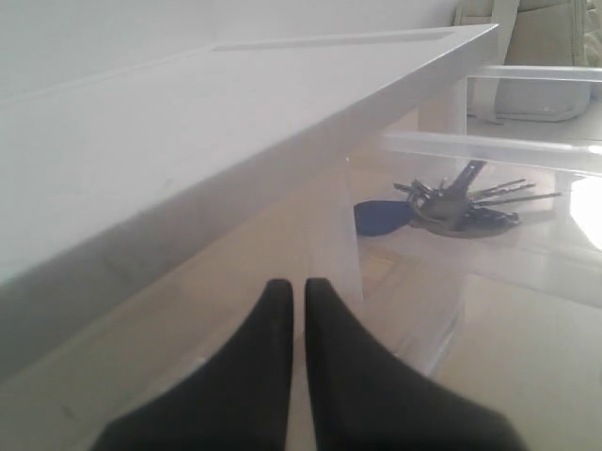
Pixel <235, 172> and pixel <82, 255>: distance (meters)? 0.041 m
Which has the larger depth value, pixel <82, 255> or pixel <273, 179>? pixel <273, 179>
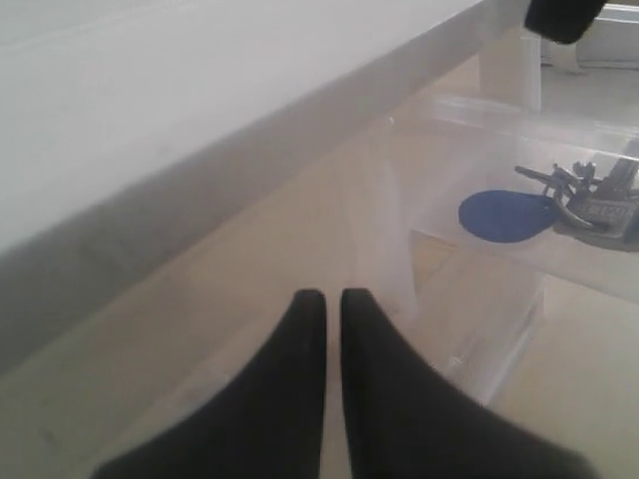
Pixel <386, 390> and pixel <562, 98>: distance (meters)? 0.739 m
